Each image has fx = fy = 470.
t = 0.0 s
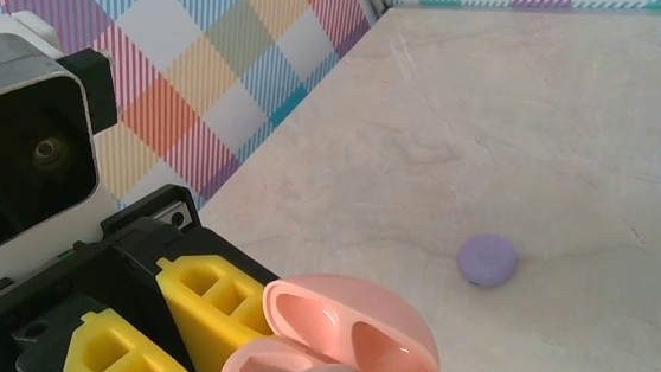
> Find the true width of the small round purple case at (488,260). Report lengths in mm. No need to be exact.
51
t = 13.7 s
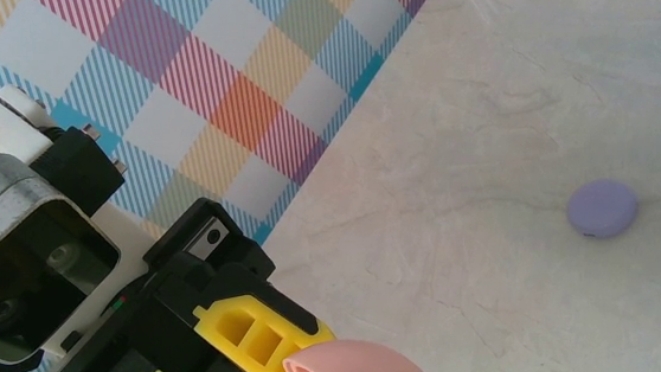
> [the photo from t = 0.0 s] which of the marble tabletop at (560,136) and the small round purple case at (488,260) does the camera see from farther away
marble tabletop
